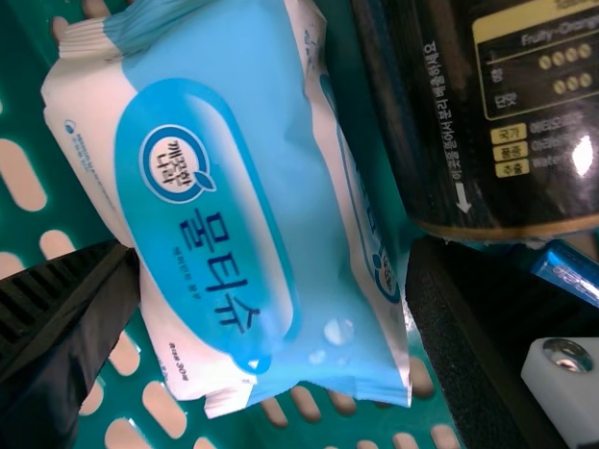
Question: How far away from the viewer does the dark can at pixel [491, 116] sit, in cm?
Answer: 6.8 centimetres.

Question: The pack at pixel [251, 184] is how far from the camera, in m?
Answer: 0.092 metres.

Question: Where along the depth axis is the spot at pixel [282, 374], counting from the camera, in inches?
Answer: 4.5 inches.

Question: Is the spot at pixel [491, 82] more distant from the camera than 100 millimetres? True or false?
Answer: False.

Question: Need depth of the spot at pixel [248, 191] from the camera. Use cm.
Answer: 9.3 centimetres.

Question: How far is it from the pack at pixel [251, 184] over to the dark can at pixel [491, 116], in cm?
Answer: 5.4 centimetres.

